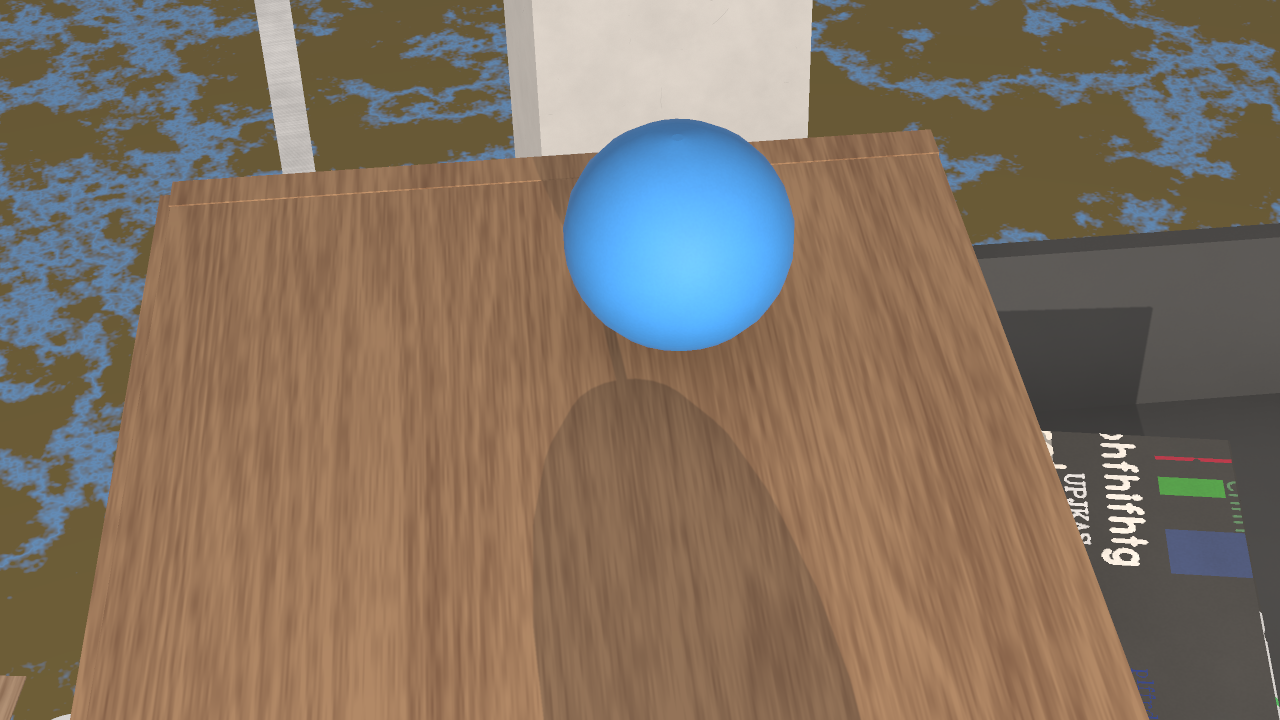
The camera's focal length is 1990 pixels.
* **pixel (520,246) depth beyond the ball located at (678,235):** 0.09 metres.
* **depth difference (pixel (961,170) farther than pixel (5,671)):** 0.63 metres.
* **pixel (579,149) camera range:** 1.91 metres.
* **foreground pick, pixel (71,659) vs pixel (825,225):** Pixel (825,225).
* **the ball located at (678,235) → pixel (825,225) length:** 0.11 metres.
